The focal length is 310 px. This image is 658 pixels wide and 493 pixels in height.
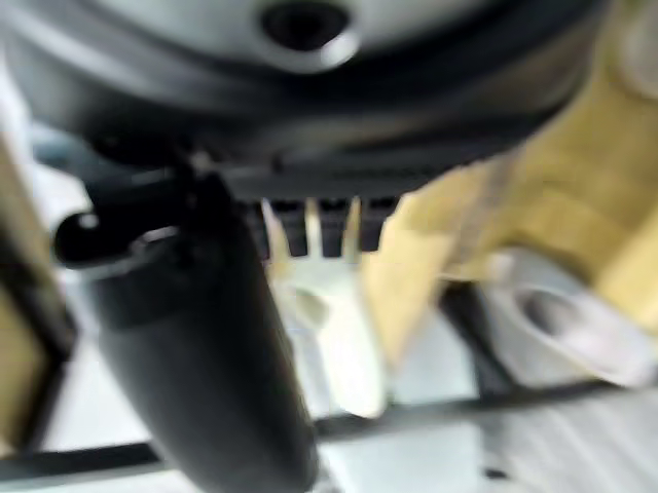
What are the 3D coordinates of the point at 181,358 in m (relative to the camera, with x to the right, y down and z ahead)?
(-0.031, 0.022, 0.064)

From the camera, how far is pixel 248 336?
0.241 feet

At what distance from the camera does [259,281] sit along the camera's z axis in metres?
0.076

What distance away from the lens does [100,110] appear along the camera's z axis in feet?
0.156

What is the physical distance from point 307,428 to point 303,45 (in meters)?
0.110

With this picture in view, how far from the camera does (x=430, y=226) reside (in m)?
0.239

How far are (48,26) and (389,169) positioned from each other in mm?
57

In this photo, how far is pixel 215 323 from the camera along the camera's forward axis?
6.6cm

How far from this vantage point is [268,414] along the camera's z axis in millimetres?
85

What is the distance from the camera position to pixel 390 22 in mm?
41

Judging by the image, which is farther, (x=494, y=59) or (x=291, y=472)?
(x=291, y=472)

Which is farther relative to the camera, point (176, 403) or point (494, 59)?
point (176, 403)

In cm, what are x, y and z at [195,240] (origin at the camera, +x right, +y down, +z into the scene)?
(-2.6, -0.3, 6.0)

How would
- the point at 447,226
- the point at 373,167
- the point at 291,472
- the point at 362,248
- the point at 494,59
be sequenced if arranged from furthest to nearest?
the point at 447,226
the point at 362,248
the point at 291,472
the point at 373,167
the point at 494,59

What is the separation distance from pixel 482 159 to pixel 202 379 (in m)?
0.076

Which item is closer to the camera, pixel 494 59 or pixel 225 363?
pixel 494 59

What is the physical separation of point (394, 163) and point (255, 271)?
4.0cm

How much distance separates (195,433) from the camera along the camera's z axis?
7.6 cm

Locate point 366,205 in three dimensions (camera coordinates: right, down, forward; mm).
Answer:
(14, -18, 112)

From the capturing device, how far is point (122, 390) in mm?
68

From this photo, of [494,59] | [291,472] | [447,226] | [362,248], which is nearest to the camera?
[494,59]

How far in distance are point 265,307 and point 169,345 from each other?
0.92 inches
